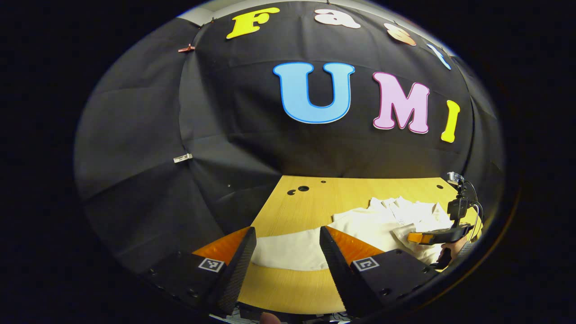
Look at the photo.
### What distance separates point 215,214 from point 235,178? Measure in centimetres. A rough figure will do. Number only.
26

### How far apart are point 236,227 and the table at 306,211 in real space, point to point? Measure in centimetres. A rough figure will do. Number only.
48

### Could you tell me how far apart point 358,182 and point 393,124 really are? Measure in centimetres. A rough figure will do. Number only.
38

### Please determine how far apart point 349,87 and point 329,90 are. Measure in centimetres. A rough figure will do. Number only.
9

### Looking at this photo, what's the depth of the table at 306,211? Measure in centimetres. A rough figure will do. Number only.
51

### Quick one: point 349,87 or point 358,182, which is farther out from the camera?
point 358,182

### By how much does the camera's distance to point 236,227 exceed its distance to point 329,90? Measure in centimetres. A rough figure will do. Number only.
24

